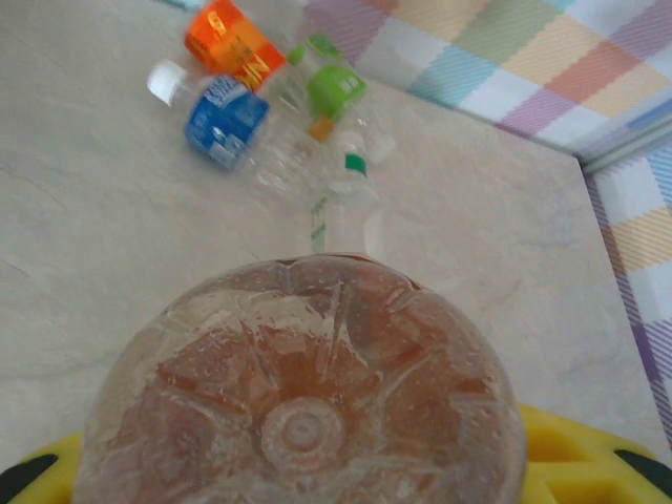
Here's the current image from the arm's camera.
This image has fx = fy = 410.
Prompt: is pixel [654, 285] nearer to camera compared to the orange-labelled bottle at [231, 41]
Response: no

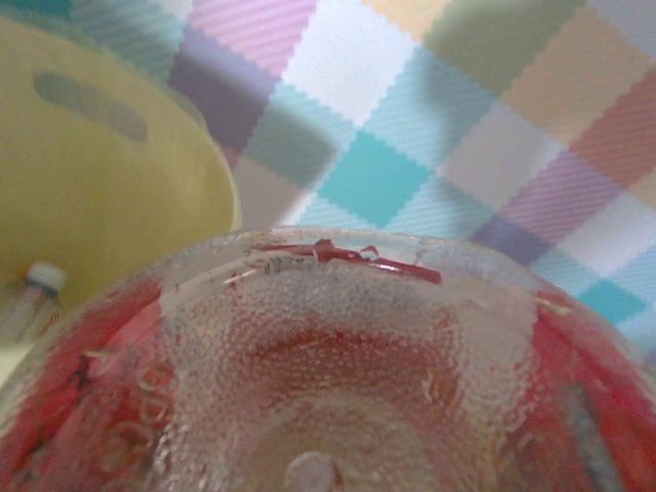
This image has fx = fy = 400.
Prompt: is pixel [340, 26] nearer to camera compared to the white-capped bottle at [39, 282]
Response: yes

